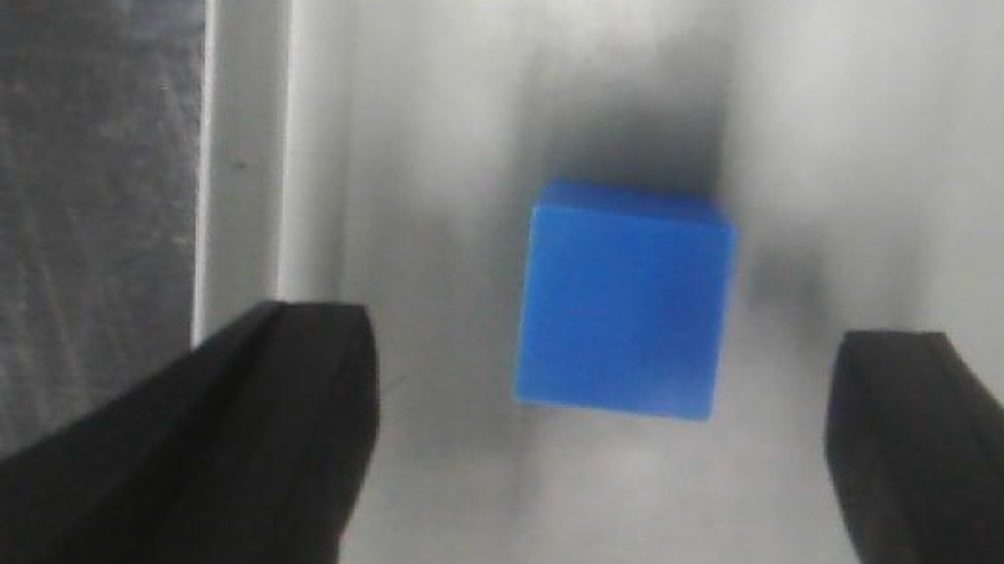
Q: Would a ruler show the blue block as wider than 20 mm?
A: Yes
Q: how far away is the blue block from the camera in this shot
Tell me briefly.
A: Depth: 166 mm.
